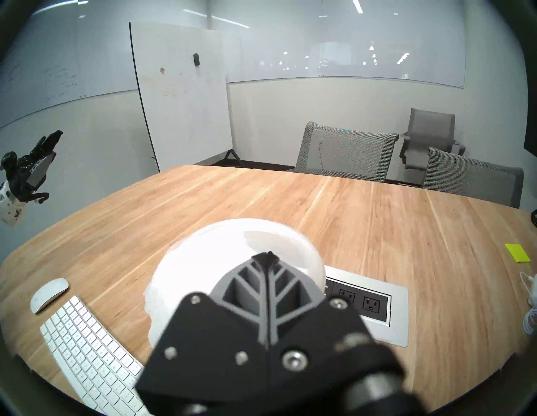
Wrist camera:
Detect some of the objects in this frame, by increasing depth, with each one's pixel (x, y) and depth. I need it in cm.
1. gray mesh chair: [324, 150], 96.3 cm
2. gray mesh chair: [426, 129], 176.8 cm
3. white rolling whiteboard: [180, 71], 189.9 cm

